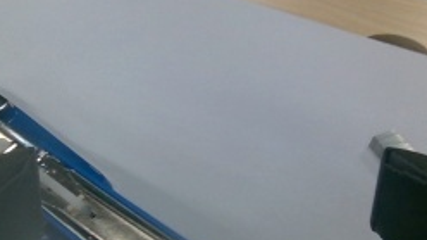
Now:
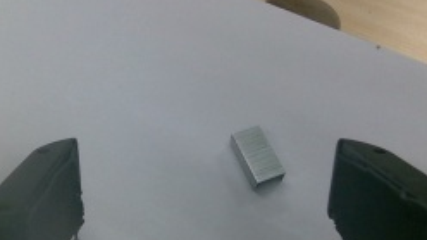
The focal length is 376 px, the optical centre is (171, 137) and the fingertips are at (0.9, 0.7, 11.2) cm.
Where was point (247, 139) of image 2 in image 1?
[385, 139]
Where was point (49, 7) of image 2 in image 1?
[191, 46]
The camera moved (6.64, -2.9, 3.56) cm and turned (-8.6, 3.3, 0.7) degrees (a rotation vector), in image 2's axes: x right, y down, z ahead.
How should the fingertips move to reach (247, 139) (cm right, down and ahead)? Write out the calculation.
Match in image 1: (385, 139)
Lens distortion: small
With the camera's turn undone = (385, 139) rotated by (8.6, -3.3, -0.7) degrees = (359, 81)
Shift in x = 359 − 247 = 112 px
Pixels from centre = 359 − 171 = 188 px
Depth = (focal length × move right − pixels from centre × move ahead) / shift = (376 × 6.64 − 188 × 3.56) / 112 = (2496.64 − 669.28) / 112 = 1827.36 / 112 = 16.3 cm
Right of the camera = (x − centre x) × depth / focal length = (247 − 171) × 16.3 / 376 = 3.3 cm
Down from the camera = (y − centre y) × depth / focal length = (139 − 137) × 16.3 / 376 = 0.1 cm
From the fingertips = (right, down, depth) − fingertips = (3.3, 0.1, 16.3) − (0.9, 0.7, 11.2) = (2.4, -0.6, 5.1) cm
Between the fingers? no
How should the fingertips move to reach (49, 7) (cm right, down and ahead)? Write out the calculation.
Match in image 1: (191, 46)
Lens distortion: small
With the camera's turn undone = (191, 46) rotated by (8.6, -3.3, -0.7) degrees = (168, -16)
Shift in x = 168 − 49 = 119 px
Pixels from centre = 168 − 171 = -3 px
Depth = (focal length × move right − pixels from centre × move ahead) / shift = (376 × 6.64 − (-3) × 3.56) / 119 = (2496.64 − (-10.68)) / 119 = 2507.32 / 119 = 21.1 cm
Right of the camera = (x − centre x) × depth / focal length = (49 − 171) × 21.1 / 376 = -6.8 cm
Down from the camera = (y − centre y) × depth / focal length = (7 − 137) × 21.1 / 376 = -7.3 cm
From the fingertips = (right, down, depth) − fingertips = (-6.8, -7.3, 21.1) − (0.9, 0.7, 11.2) = (-7.7, -8.0, 9.9) cm
Between the fingers? no
